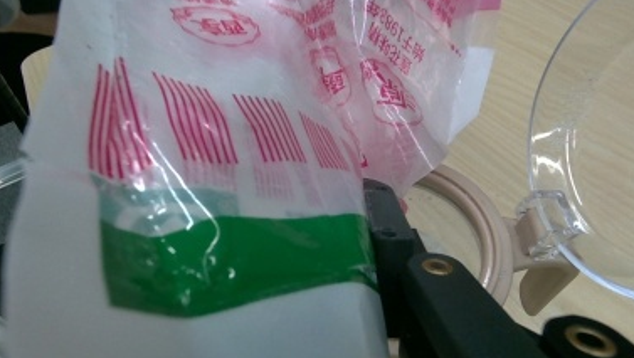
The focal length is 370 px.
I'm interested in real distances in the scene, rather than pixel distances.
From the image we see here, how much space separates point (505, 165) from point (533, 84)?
97mm

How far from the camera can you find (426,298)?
0.06 m

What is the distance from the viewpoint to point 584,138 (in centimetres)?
26.5

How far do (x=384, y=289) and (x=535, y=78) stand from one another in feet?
1.02

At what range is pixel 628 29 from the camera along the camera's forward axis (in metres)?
0.10

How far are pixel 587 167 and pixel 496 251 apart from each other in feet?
0.63

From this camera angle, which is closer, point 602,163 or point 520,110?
point 602,163

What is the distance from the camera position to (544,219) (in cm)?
11.7

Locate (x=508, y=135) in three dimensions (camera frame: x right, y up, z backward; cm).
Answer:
(14.5, 3.3, -27.3)

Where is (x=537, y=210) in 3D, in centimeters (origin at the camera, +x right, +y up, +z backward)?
(7.4, -1.1, -12.0)

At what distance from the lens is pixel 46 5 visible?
0.409 ft

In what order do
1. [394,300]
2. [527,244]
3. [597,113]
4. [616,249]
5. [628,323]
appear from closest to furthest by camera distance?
1. [394,300]
2. [527,244]
3. [628,323]
4. [616,249]
5. [597,113]

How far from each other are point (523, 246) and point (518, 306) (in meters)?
0.10

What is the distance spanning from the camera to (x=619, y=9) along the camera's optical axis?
0.10 metres

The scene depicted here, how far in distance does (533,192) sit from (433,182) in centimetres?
3.3

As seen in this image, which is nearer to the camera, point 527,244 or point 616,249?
point 527,244

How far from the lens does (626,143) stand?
258mm

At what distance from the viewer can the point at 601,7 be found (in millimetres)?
96

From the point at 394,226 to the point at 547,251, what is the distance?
72mm

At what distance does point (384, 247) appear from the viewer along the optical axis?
78mm

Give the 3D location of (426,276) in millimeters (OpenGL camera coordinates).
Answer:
(20, -18, -68)

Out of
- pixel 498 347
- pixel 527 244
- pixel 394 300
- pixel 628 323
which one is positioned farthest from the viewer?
pixel 628 323

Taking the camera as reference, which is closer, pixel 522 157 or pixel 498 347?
pixel 498 347
